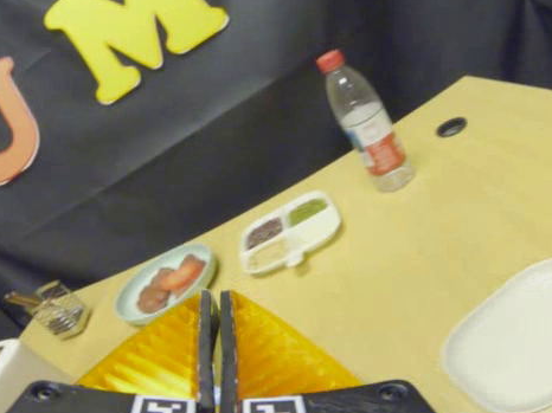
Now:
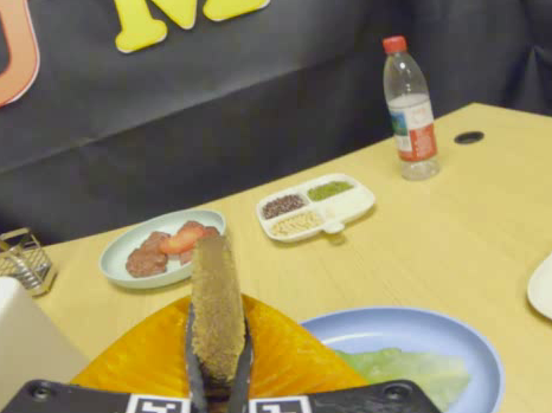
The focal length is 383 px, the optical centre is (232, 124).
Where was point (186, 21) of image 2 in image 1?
[154, 62]
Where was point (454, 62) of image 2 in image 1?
[441, 31]
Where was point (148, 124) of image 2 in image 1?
[149, 163]
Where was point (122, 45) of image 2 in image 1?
[103, 98]
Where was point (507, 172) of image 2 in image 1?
[480, 177]
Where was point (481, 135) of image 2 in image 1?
[464, 122]
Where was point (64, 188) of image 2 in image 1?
[93, 232]
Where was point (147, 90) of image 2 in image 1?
[138, 133]
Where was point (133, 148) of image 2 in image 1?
[141, 187]
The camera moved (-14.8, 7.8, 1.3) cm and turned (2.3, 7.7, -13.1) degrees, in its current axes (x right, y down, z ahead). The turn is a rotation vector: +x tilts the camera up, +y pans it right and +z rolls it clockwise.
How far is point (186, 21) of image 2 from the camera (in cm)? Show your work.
Same point in image 1: (154, 62)
Lens distortion: too large to triangulate
Depth ≈ 81.0 cm
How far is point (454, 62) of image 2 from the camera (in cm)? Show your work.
Same point in image 1: (441, 31)
Lens distortion: too large to triangulate
Depth ≈ 86.6 cm
